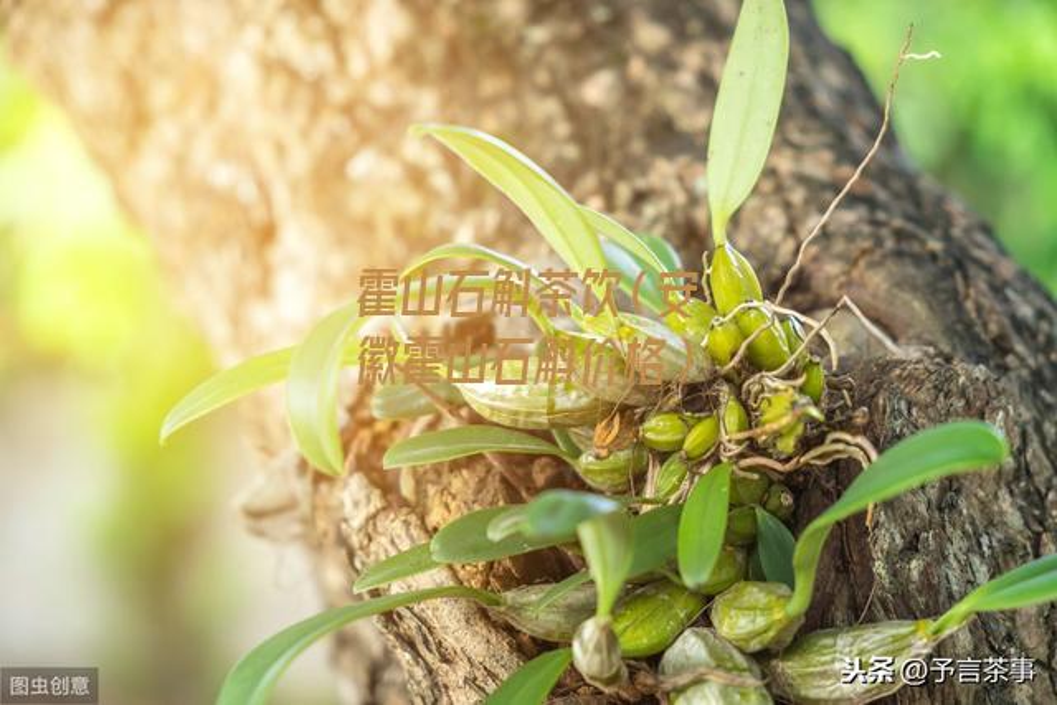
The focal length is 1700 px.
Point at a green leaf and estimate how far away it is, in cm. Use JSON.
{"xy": [894, 482], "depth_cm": 57.9}
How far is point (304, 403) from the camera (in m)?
0.655
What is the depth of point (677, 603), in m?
0.667
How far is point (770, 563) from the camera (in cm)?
67.0
